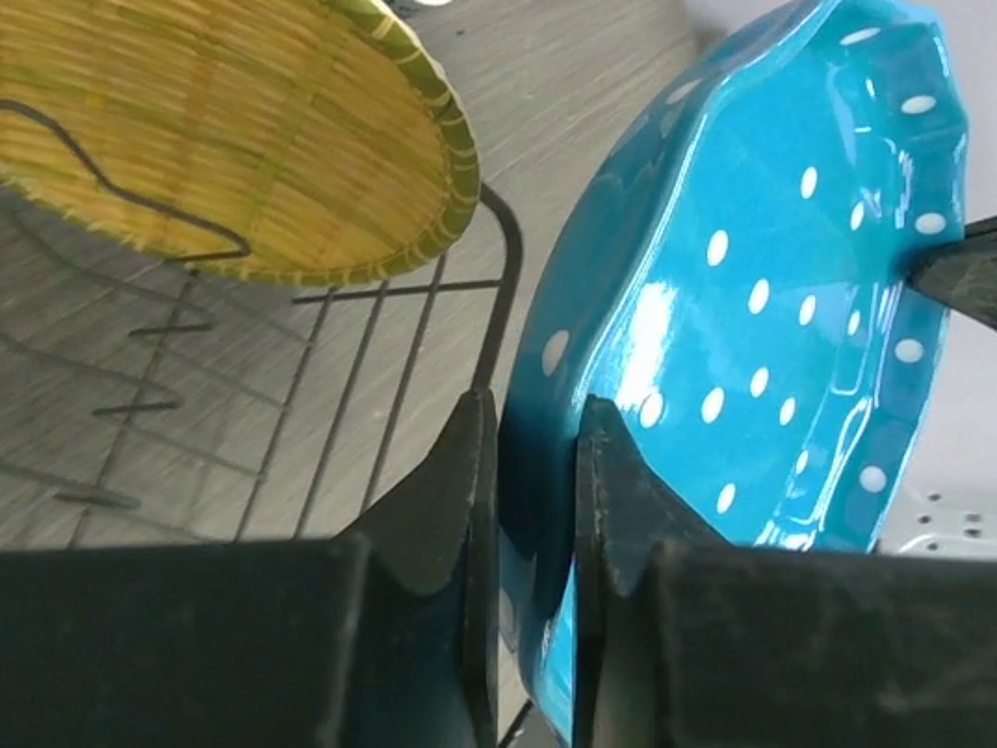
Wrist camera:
If an object sitting exactly at the photo's centre swapped places with the yellow woven-pattern plate at pixel (x=130, y=60), which way would that object move, right or left?
=> left
If I add a logo on one half, which half keeps it off the part of the yellow woven-pattern plate at pixel (x=130, y=60), right or left?
=> right
